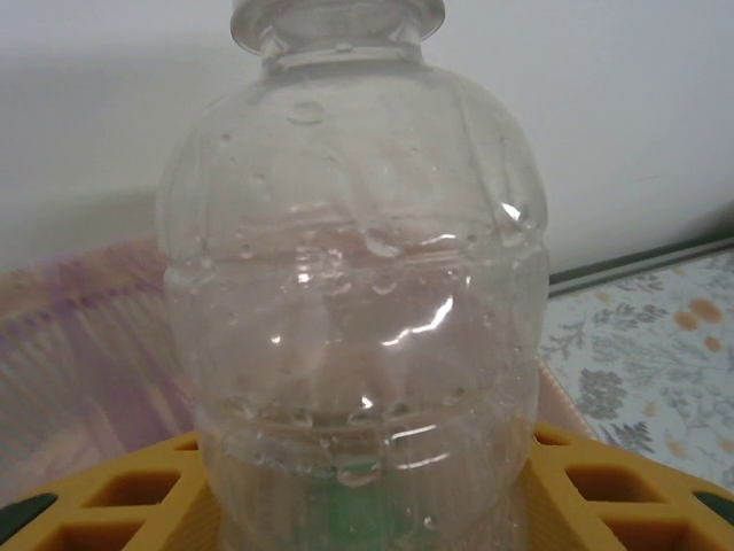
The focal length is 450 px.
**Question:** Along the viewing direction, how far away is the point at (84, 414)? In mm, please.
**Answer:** 238 millimeters.

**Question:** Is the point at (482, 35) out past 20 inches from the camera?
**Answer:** No.

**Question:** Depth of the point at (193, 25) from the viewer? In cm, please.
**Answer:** 26.4 centimeters.

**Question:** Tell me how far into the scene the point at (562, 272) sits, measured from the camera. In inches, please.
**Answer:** 25.5 inches.

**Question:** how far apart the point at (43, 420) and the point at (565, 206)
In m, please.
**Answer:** 0.523 meters.

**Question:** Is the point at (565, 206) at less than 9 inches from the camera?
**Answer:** No.

